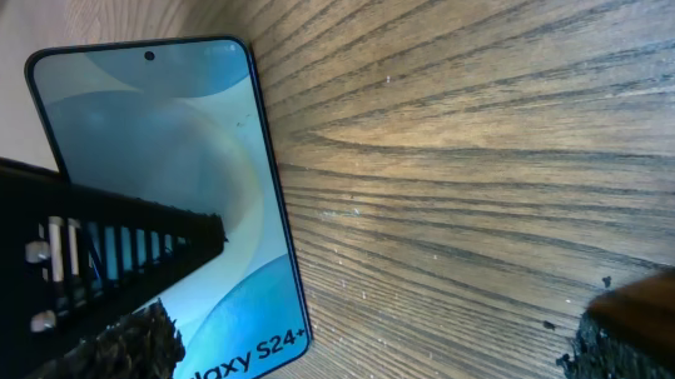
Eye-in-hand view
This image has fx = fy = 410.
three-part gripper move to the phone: Left 0.087 metres, up 0.032 metres and forward 0.078 metres
